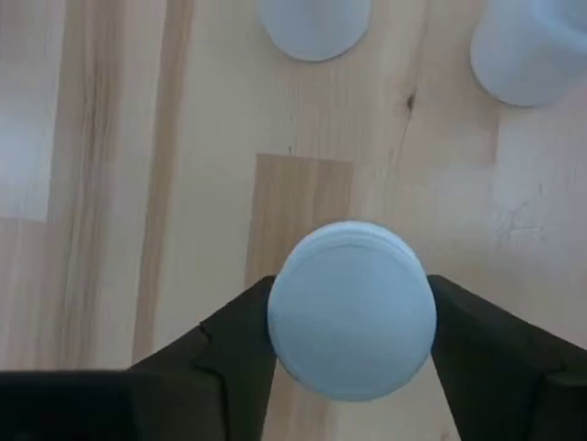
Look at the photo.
Question: How far from the camera would you say the cap at (290, 321) is in centimetres? A rough figure will do. Answer in a sentence.
Answer: The distance between the lens and the cap at (290, 321) is 8 cm.

Question: So how far away from us is the point at (105, 115) in this picture in centimetres? A rough figure will do. Answer in a sentence.
Answer: From where the picture was taken, the point at (105, 115) is about 17 cm away.

Question: What is the range offset of the point at (115, 283) behind the point at (559, 179) in centimetres? A rough figure will do. Answer in a sentence.
Answer: The depth of the point at (115, 283) minus the depth of the point at (559, 179) comes out to 3 cm.

Question: Pick the farther one: the point at (246, 370) or the point at (91, 181). Answer in a sentence.
Answer: As for the point at (246, 370) and the point at (91, 181), the farther away is the point at (91, 181).

Question: From this vantage point, how far off is the point at (48, 201) in centimetres? A rough figure will do. Answer in a sentence.
Answer: In this image, the depth of the point at (48, 201) is roughly 17 cm.

Question: From this vantage point, how far off is the point at (64, 91) in centimetres? A rough figure will do. Answer in a sentence.
Answer: The z-distance from the camera to the point at (64, 91) is 17 cm.

